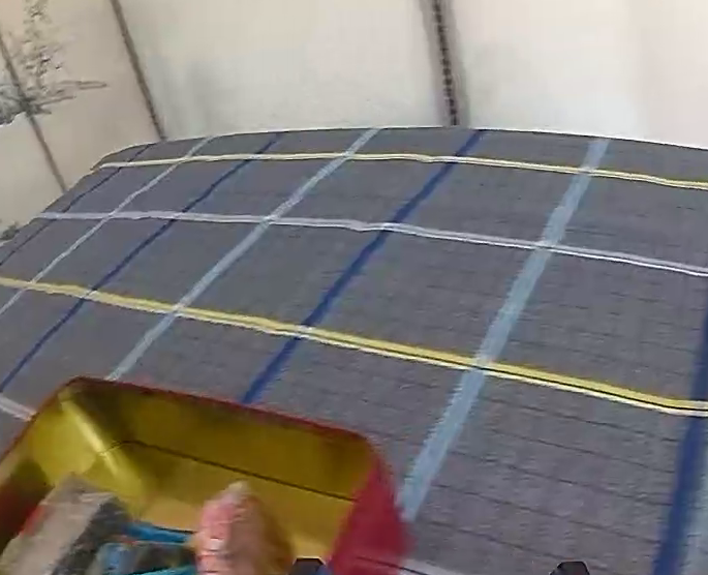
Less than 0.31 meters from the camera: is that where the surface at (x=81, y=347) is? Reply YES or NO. NO
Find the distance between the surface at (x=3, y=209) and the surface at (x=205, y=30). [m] Approximately 0.970 meters
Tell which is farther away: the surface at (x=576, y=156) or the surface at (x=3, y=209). The surface at (x=3, y=209)
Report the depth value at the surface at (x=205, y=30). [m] Approximately 0.824 meters
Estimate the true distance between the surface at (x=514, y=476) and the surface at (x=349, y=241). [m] Approximately 0.221 meters
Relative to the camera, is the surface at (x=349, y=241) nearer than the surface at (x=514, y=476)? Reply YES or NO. NO
